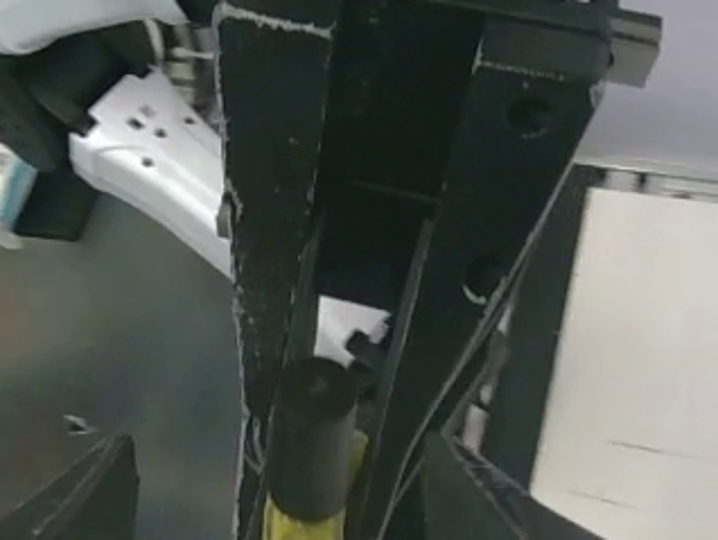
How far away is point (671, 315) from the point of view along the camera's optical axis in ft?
2.05

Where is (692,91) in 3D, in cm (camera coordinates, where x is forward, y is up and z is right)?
(68.0, 12.9, 24.2)

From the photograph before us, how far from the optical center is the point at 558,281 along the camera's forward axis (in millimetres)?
650

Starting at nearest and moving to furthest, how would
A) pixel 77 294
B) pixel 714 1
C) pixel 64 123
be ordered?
1. pixel 64 123
2. pixel 714 1
3. pixel 77 294

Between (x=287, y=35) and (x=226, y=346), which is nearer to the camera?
(x=287, y=35)

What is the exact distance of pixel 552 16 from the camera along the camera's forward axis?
156 mm

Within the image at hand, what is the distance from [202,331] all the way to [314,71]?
1.678 feet

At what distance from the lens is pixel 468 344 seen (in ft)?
0.57

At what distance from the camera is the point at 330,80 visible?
0.520ft

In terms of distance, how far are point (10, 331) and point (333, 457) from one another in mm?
582

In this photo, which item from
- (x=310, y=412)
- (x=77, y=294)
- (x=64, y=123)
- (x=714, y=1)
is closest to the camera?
(x=310, y=412)

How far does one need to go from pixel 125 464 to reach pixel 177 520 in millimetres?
457

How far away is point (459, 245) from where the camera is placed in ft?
0.55

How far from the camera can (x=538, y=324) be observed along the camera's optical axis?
63.1 cm

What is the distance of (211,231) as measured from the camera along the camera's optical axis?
18.77 inches

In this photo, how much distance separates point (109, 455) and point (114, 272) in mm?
584

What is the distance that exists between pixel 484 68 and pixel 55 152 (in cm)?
37.4

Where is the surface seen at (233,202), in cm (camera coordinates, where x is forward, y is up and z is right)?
(17.3, 1.3, -2.5)

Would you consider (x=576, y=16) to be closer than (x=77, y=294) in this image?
Yes

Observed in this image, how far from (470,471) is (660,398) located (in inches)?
19.71

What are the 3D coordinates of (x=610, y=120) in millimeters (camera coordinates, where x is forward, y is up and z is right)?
(720, 114, 195)

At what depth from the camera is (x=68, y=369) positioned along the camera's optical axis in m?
0.64

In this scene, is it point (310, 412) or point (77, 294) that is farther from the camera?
point (77, 294)
